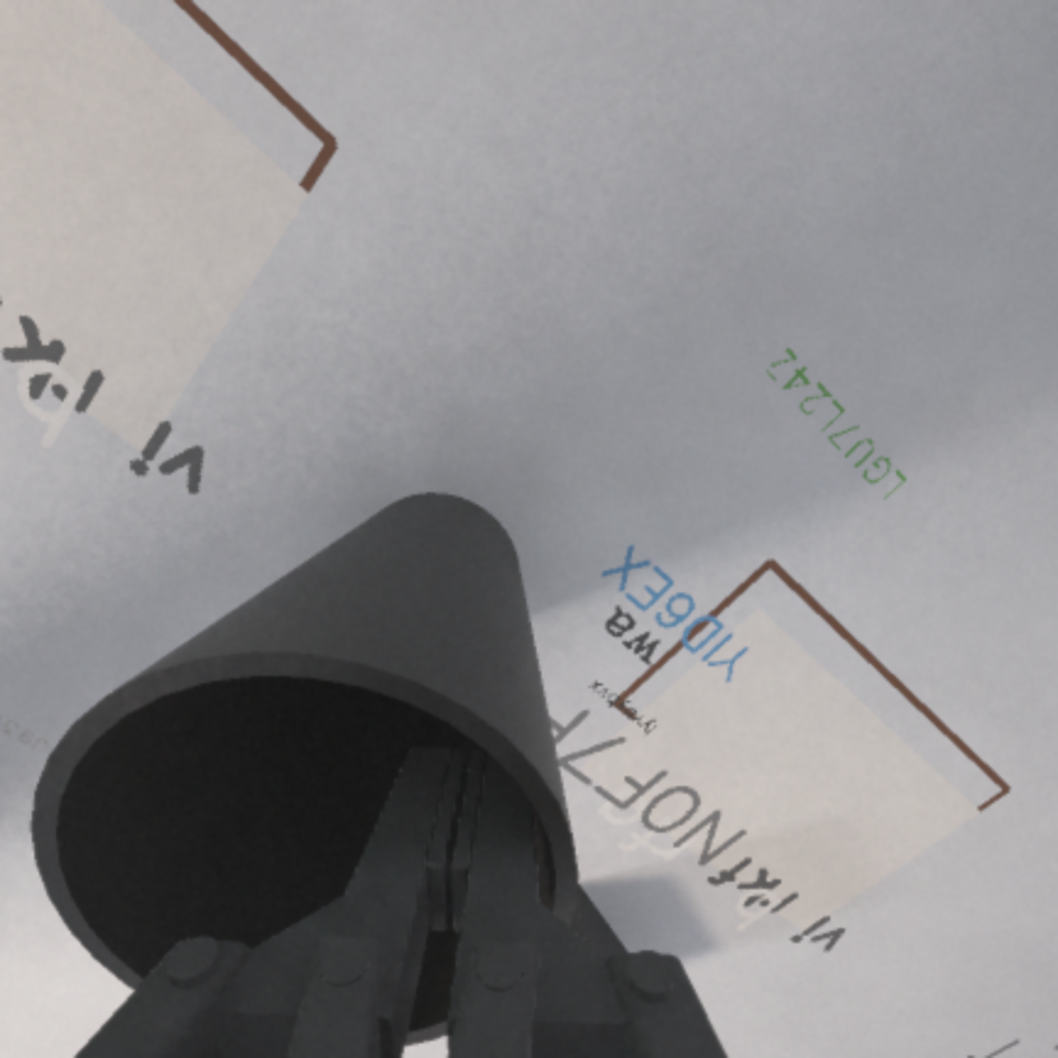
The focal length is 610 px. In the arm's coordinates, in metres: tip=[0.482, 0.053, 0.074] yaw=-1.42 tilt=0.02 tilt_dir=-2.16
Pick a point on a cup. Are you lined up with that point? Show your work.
Cup: at (302, 755)
Spot straight below the gripper: (499, 578)
Offset right in the picture ~ -0.039 m
Offset up in the picture ~ -0.017 m
Picture right, in the arm's axes = (cos(yaw), sin(yaw)) = (cos(-1.42), sin(-1.42)) = (0.150, -0.989)
Picture up, in the arm's axes = (-sin(yaw), cos(yaw)) = (0.989, 0.150)
Move = offset right * picture right + offset up * picture up = -0.039 * (0.150, -0.989) + (-0.017) * (0.989, 0.150) = (-0.023, 0.036) m
Target = tip + move = (0.482, 0.053) + (-0.023, 0.036) = (0.459, 0.089) m
Length of the move = sqrt((-0.023)**2 + 0.036**2) = 0.043 m
Lined up (within 0.02 m)? 0.043 >= 0.02, so no
